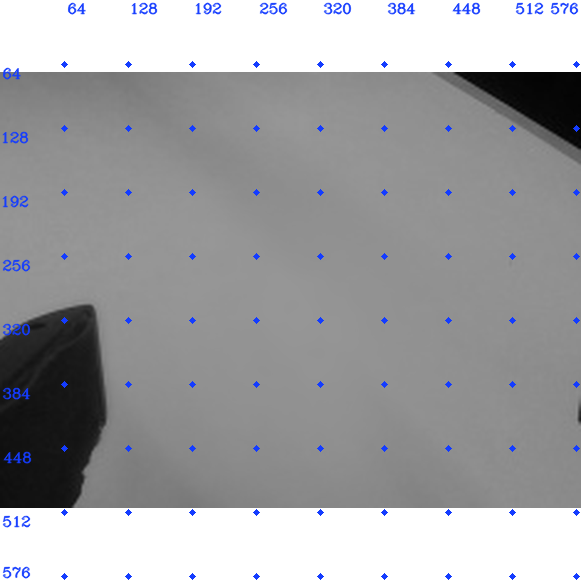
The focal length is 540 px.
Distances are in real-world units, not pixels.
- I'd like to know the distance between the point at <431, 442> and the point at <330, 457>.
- ~3.7 centimeters.
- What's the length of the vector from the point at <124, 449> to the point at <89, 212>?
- ~10.3 centimeters.
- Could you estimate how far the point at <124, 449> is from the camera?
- ~14.4 centimeters.
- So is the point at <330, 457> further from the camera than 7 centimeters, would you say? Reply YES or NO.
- YES.
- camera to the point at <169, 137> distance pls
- ~26.3 centimeters.
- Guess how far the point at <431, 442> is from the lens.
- ~17.4 centimeters.
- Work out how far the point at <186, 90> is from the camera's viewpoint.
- ~30.4 centimeters.
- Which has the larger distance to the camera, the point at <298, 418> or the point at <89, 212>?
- The point at <89, 212>.
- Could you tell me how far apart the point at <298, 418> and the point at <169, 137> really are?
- ~16.1 centimeters.
